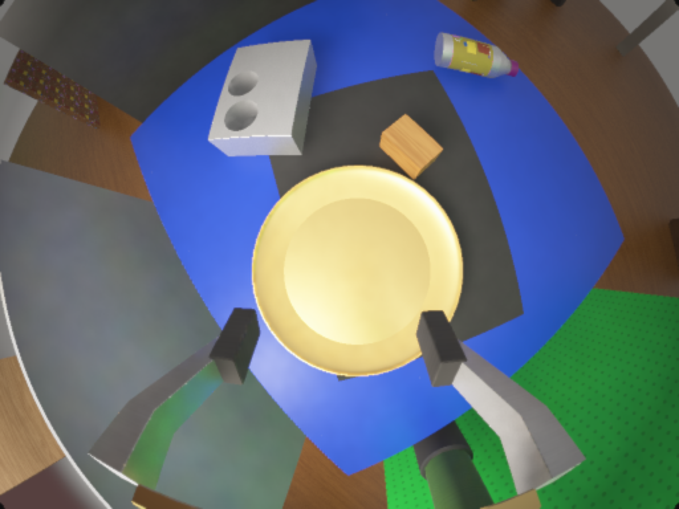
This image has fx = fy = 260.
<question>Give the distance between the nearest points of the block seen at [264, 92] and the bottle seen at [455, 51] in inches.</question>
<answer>7.5</answer>
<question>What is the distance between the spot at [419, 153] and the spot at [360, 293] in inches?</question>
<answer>7.4</answer>
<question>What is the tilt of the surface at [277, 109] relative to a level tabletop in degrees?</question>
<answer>0</answer>
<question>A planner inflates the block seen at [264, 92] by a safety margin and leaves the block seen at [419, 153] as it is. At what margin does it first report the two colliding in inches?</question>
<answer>4.1</answer>
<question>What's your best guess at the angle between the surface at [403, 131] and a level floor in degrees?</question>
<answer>0</answer>
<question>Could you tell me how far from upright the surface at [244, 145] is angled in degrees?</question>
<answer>0</answer>
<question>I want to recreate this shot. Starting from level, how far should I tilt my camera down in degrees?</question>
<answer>86</answer>
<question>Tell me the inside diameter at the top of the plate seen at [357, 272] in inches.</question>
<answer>10.3</answer>
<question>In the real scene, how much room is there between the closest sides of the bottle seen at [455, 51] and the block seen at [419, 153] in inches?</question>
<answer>5.2</answer>
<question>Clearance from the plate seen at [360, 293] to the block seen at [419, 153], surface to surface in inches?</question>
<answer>0.4</answer>
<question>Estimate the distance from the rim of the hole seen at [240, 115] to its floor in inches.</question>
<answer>1.7</answer>
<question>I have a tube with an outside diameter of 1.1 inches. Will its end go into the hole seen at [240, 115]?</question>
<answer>yes</answer>
